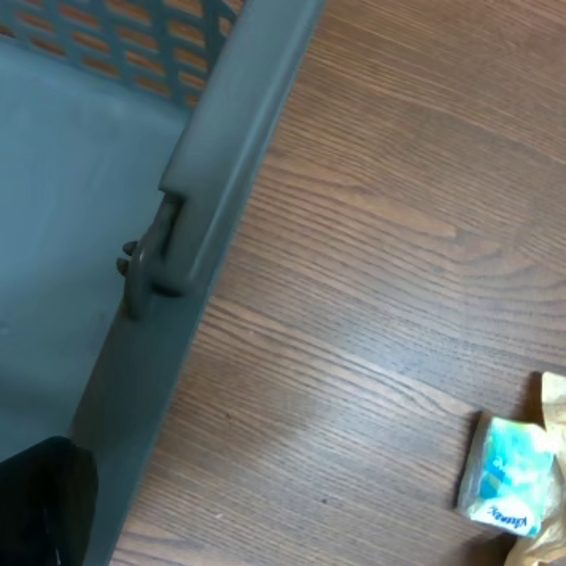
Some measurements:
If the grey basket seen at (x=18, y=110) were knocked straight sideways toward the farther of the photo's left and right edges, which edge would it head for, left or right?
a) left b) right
b
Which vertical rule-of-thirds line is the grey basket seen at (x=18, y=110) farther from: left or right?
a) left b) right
b
